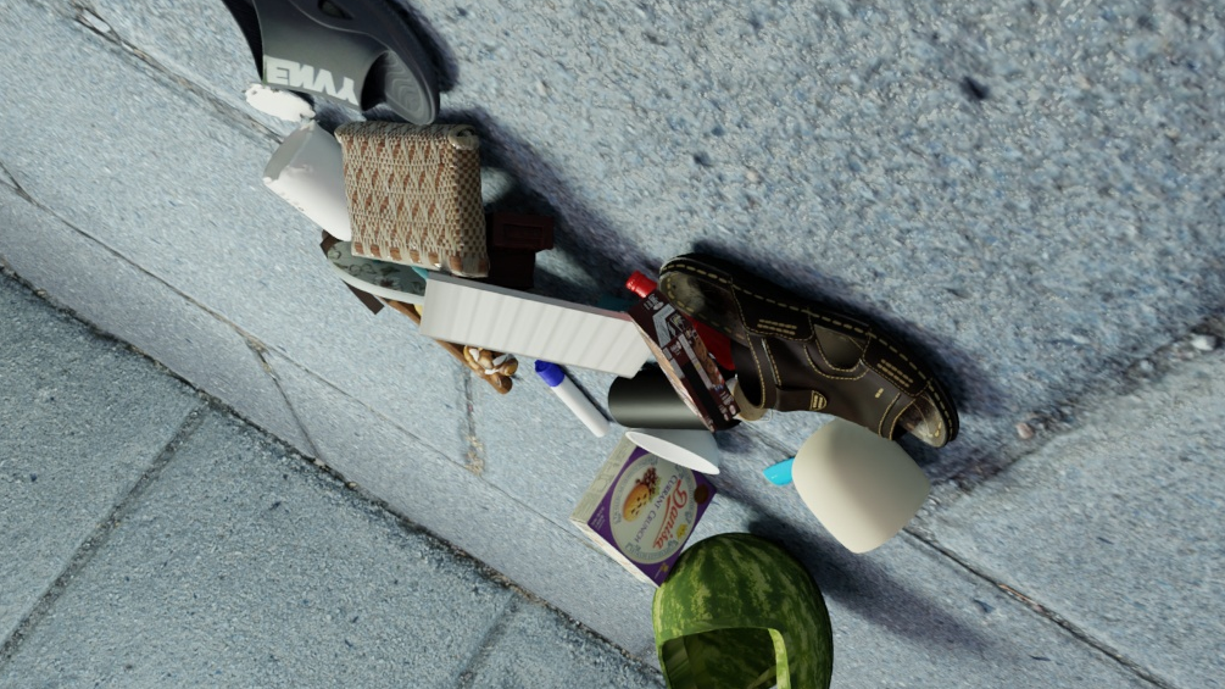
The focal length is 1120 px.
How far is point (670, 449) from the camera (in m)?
1.201
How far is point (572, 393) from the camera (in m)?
1.331
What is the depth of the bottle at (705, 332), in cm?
96.2
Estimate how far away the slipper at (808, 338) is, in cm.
87.8
